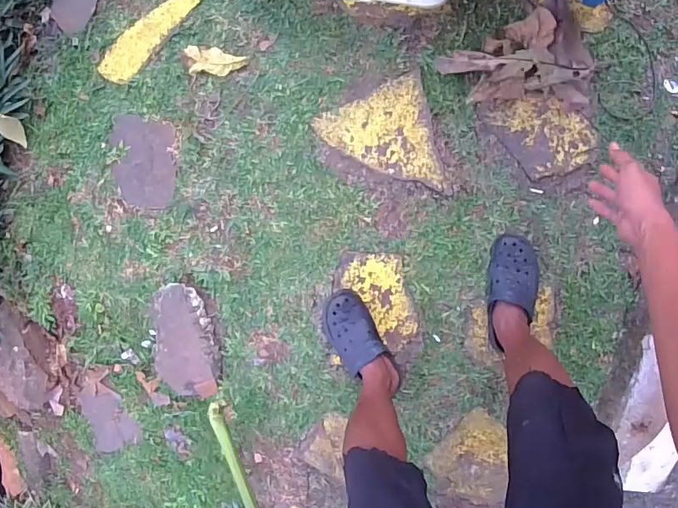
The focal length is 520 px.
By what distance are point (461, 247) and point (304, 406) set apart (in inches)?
22.59

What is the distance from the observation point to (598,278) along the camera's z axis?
1.145 metres

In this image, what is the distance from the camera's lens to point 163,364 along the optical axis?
1448 millimetres

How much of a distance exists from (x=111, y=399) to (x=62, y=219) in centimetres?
64.6

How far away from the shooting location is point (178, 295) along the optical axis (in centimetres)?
134.3

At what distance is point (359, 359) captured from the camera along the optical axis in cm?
113.4

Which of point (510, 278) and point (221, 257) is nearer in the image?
point (510, 278)

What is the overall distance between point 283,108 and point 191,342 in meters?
0.669

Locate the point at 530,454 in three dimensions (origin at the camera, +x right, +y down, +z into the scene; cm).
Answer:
(24.9, 26.1, 60.5)

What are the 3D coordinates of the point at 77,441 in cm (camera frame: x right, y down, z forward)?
(-101.2, 64.2, 166.9)

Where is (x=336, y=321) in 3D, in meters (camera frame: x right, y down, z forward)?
(-0.006, 0.154, 1.176)

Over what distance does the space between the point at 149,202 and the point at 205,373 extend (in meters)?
0.500

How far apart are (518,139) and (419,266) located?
1.228 ft

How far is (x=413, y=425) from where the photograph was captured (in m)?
1.281

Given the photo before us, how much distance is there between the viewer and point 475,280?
3.879 ft

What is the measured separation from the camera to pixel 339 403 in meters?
1.269

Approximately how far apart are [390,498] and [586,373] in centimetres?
75.5

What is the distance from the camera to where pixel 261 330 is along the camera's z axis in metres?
1.309

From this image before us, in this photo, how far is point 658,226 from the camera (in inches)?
18.44
